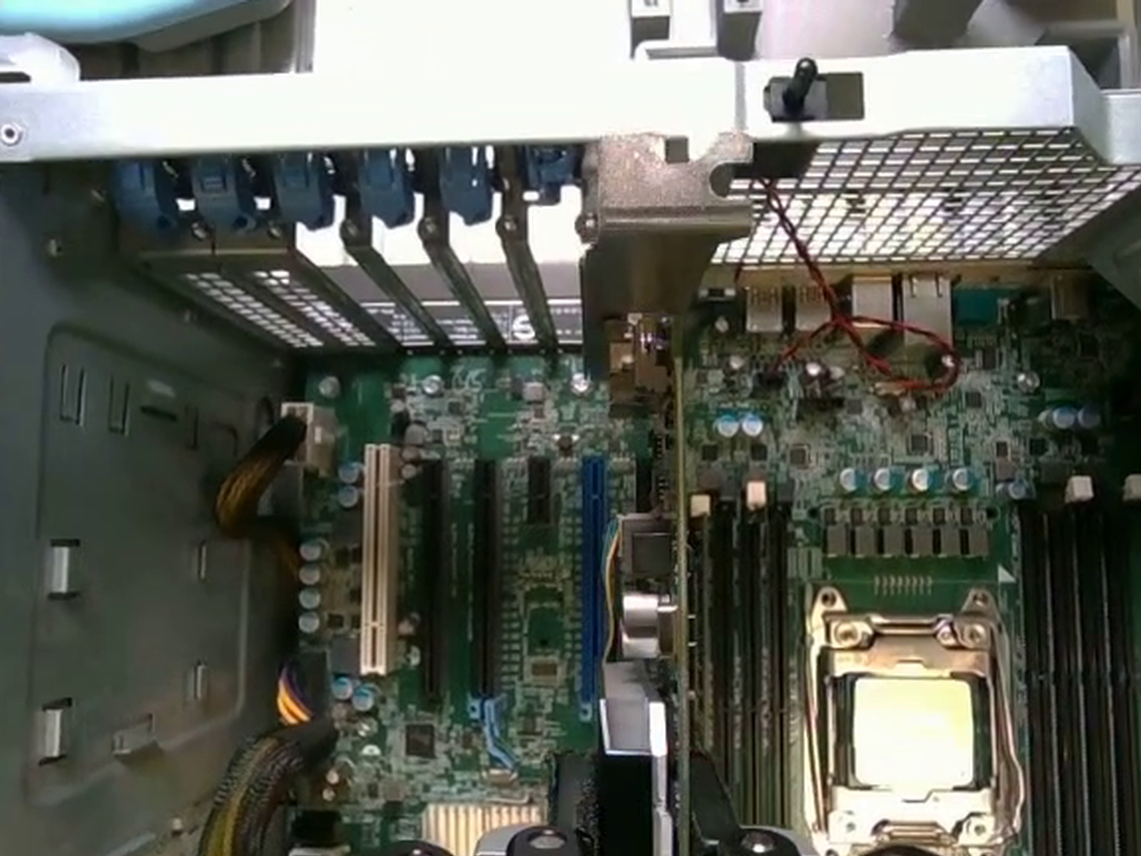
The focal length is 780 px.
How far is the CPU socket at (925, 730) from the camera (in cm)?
28.1
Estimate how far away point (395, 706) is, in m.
0.30
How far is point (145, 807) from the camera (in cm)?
21.9
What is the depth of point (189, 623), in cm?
24.3
